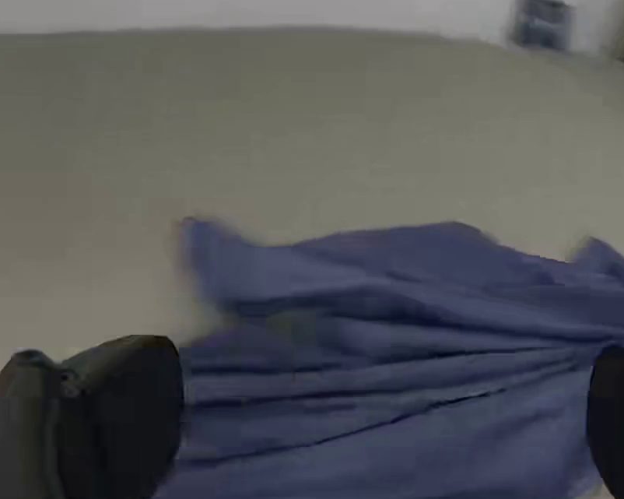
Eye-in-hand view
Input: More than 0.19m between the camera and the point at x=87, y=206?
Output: Yes
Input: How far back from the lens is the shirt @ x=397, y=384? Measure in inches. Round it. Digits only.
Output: 14
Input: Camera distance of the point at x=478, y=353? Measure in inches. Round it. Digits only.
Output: 15
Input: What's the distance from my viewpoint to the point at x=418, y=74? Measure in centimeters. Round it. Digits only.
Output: 75
